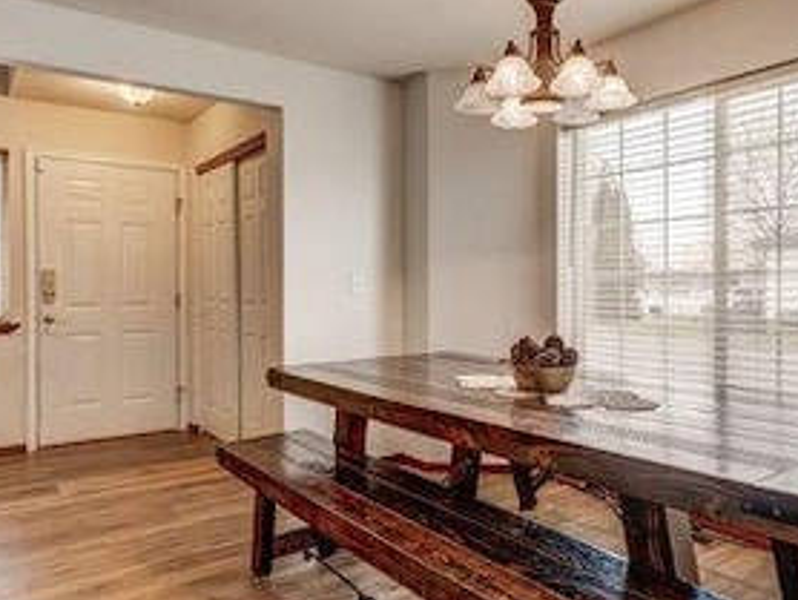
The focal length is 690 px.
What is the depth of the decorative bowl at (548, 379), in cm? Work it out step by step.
Edges: (513, 377), (574, 377)
True span ≈ 19.1 cm
Apparent span = 574 - 513 = 61 px
Depth = focal length · true span / apparent span = 690 · 19.1 / 61 = 216.0 cm
